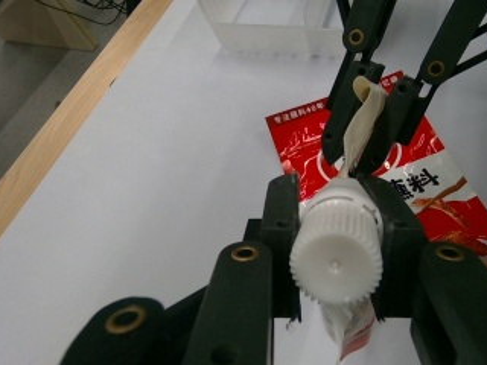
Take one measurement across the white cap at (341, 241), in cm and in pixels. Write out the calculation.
Actual size ≈ 1.9 cm
Edge pixels: (296, 241), (379, 241)
Size in the image = 379 - 296 = 83 px
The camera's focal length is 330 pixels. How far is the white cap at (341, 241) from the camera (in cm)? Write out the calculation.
Distance = focal length × actual size / size in the image = 330 × 1.9 / 83 = 7.6 cm
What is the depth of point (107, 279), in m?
0.319
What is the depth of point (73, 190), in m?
0.376
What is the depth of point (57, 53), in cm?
155.0
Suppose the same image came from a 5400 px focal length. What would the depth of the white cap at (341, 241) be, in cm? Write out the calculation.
Distance = focal length × actual size / size in the image = 5400 × 1.9 / 83 = 123.6 cm
